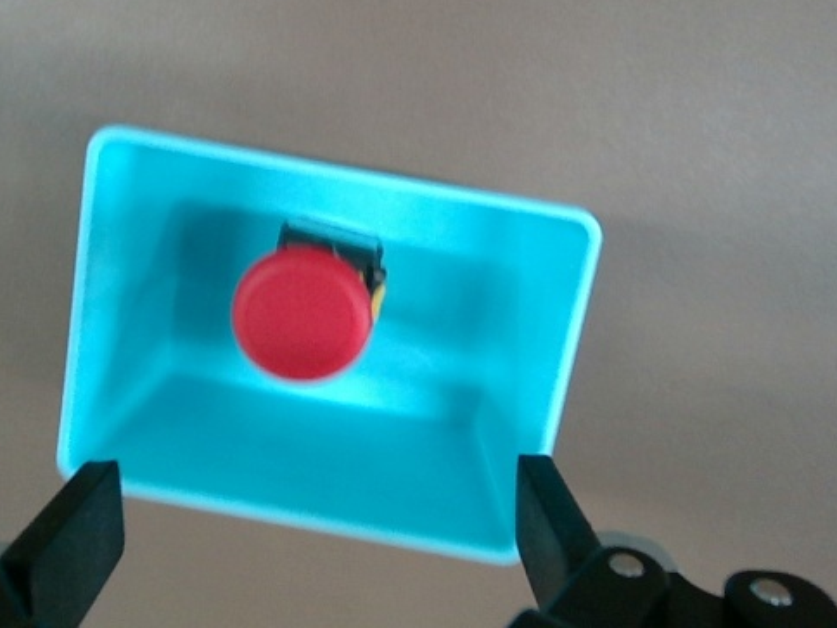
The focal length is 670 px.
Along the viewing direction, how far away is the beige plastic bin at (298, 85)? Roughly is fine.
Beige plastic bin not found
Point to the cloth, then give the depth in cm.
Not in the image
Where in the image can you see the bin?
(325, 464)
